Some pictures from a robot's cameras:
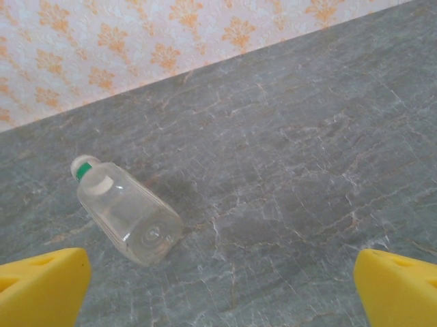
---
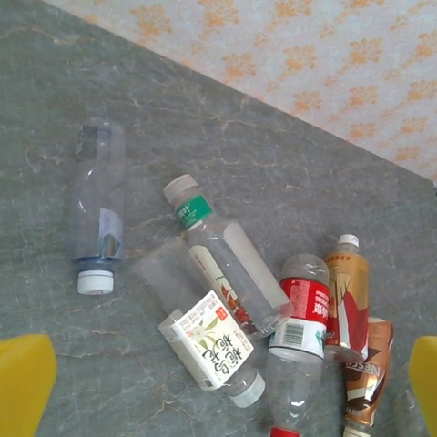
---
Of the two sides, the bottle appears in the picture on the left.
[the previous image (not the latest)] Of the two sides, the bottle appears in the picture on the left.
